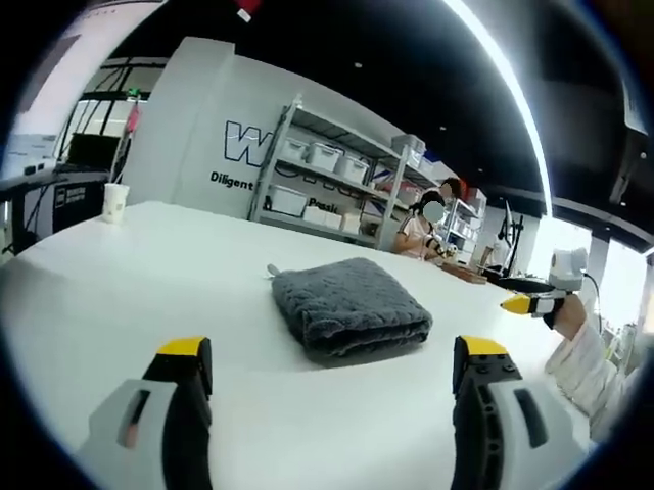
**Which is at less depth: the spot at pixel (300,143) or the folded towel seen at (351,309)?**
folded towel seen at (351,309)

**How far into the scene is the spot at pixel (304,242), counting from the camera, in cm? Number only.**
81.5

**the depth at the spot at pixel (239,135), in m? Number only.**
2.159

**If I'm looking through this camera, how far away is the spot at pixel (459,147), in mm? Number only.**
3123

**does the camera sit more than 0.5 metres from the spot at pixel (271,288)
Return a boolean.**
False

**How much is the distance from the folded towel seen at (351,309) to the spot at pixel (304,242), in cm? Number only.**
61.1

